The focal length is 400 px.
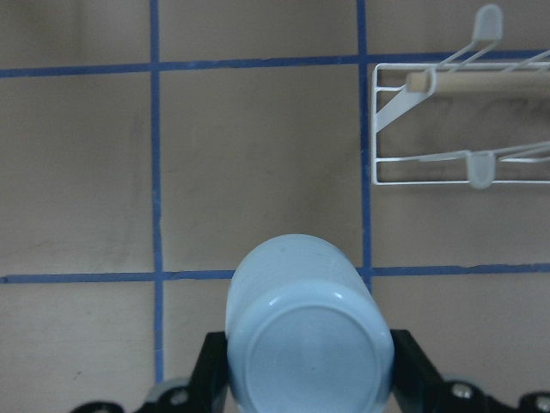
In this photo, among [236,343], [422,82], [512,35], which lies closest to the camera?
[236,343]

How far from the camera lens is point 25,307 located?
459 millimetres

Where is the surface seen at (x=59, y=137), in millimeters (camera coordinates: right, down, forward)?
(-255, -77, 458)

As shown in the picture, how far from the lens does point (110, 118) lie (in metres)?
0.46

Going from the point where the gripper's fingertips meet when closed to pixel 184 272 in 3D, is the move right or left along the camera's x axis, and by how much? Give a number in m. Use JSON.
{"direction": "left", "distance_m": 0.120}

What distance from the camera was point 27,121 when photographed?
459 mm

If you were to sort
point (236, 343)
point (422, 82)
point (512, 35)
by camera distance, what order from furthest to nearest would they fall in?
point (512, 35) → point (422, 82) → point (236, 343)

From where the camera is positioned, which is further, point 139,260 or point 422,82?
point 139,260

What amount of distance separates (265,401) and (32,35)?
505mm

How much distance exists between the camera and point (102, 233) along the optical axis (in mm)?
457

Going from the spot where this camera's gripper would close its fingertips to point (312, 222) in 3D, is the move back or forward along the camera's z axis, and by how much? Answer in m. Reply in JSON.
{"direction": "forward", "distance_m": 0.292}

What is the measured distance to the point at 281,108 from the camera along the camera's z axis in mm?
452

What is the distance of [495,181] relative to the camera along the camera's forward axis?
44.2 centimetres

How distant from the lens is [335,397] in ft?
0.45

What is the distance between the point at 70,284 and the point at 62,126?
183 millimetres

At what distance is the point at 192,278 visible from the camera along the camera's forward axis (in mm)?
455

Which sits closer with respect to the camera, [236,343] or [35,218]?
[236,343]

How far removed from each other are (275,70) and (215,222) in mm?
186

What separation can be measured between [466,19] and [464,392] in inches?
18.06

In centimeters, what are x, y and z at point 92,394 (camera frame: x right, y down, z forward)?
(-21.7, 22.0, 45.7)

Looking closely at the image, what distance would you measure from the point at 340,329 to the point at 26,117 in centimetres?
47.5

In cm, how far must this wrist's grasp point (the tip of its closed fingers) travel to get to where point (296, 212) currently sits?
29.7

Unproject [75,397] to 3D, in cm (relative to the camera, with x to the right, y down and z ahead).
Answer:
(-23.7, 22.4, 45.8)

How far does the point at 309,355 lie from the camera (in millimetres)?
134

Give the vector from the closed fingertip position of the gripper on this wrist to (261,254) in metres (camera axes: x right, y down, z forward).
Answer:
(-0.019, -0.038, 0.016)

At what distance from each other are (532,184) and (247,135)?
0.33 meters
